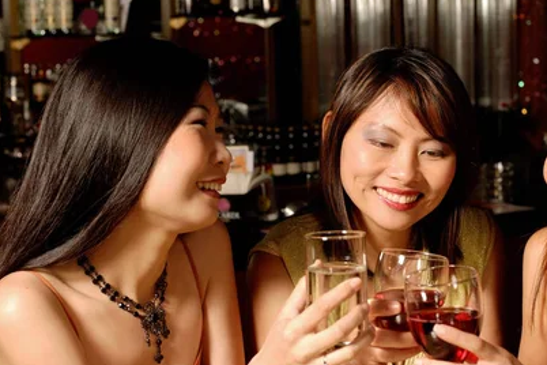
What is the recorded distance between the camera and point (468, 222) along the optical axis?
2.53 meters

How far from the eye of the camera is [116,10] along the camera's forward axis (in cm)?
560

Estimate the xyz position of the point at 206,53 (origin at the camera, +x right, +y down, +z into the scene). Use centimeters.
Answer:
(-40, -77, 630)

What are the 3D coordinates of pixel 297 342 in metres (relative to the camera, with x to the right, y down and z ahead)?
(0.04, 0.24, 1.57)

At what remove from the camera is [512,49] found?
6.64 metres

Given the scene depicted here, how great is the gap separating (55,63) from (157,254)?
3.86 meters

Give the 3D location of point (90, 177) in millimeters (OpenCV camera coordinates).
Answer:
(-339, -9, 1956)

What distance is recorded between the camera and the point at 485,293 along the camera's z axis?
98.6 inches

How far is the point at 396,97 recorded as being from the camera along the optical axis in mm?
2317

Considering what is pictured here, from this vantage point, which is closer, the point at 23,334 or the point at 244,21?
the point at 23,334

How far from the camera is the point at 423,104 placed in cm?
230

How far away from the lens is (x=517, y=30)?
6.69 metres

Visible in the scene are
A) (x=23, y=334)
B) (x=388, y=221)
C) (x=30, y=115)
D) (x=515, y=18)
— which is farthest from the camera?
(x=515, y=18)

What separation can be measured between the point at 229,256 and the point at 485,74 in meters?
4.55

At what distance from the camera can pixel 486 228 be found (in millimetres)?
2533

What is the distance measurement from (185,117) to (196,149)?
0.07 meters

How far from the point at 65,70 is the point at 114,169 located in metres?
0.23

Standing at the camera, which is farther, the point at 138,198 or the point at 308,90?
the point at 308,90

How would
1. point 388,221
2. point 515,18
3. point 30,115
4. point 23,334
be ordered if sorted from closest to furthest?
point 23,334 → point 388,221 → point 30,115 → point 515,18

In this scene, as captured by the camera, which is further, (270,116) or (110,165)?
(270,116)

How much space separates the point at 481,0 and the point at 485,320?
4.40m

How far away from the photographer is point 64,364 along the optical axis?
187 centimetres

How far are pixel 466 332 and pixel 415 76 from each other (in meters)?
0.88
